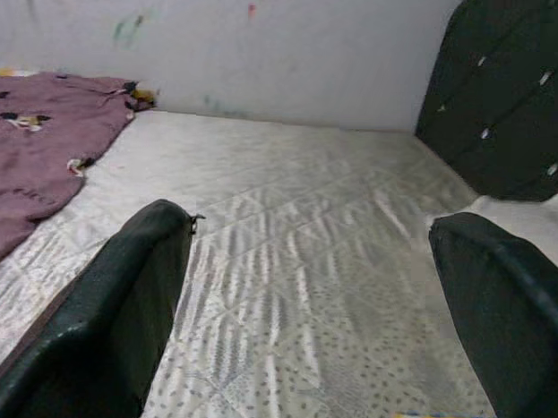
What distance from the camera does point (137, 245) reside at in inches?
2.83

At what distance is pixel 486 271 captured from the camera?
0.076 metres

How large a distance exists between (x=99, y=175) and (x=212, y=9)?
0.736m

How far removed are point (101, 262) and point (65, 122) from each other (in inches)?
50.23

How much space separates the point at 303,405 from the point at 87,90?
1293 mm

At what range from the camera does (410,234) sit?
87.4 cm

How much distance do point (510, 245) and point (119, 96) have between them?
57.43 inches

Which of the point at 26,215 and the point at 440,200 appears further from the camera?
the point at 440,200

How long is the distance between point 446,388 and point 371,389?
0.381 feet

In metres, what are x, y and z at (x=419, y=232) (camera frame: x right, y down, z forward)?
(0.342, 0.057, 0.887)

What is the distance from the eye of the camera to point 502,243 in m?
0.076

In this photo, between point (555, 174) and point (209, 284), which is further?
point (555, 174)

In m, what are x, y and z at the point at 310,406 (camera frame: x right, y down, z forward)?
(0.041, 0.260, 0.481)

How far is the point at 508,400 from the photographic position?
0.236 ft

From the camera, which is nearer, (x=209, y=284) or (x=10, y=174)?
(x=209, y=284)

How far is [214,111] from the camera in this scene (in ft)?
4.757

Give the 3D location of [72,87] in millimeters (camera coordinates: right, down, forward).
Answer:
(-739, -435, 1309)

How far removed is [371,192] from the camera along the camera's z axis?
1.031 m

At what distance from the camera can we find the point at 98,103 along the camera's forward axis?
1.278 meters

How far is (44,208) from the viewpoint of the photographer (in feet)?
2.526

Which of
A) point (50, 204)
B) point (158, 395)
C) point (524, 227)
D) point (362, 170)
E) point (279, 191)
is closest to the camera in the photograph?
point (158, 395)

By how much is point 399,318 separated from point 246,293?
26.9cm

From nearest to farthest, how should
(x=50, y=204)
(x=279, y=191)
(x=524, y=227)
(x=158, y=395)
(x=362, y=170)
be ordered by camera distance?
(x=158, y=395) < (x=524, y=227) < (x=50, y=204) < (x=279, y=191) < (x=362, y=170)
